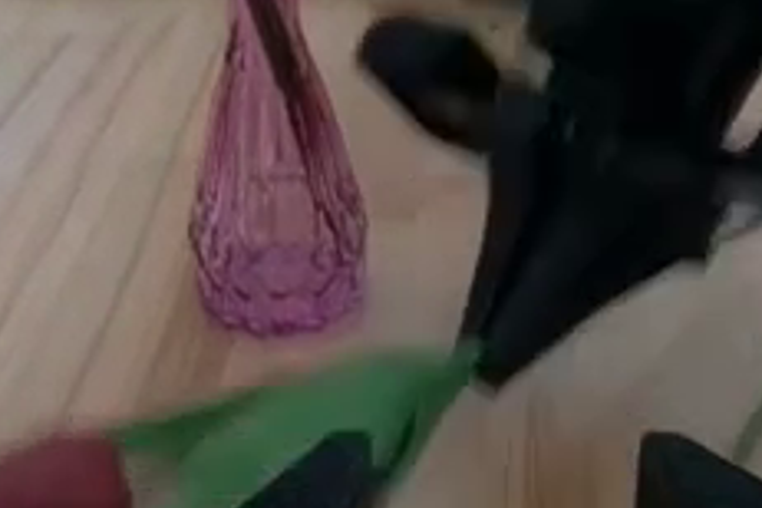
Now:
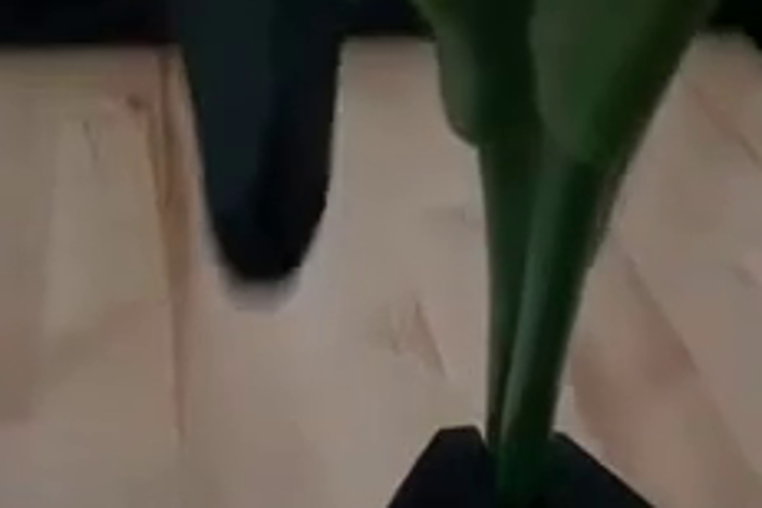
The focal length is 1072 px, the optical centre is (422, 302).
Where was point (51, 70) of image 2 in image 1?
out of view
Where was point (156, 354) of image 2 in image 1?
hidden
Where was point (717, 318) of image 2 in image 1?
out of view
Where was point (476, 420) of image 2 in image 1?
[759, 267]
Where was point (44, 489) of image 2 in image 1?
[424, 268]
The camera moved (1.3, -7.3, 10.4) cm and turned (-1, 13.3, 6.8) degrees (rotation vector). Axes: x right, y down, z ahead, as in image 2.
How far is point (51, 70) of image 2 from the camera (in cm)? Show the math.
Match in image 1: out of view, so can't triangulate
Estimated depth: about 53.0 cm
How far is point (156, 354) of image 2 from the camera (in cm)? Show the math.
Match in image 1: hidden, so can't triangulate
Estimated depth: about 37.7 cm
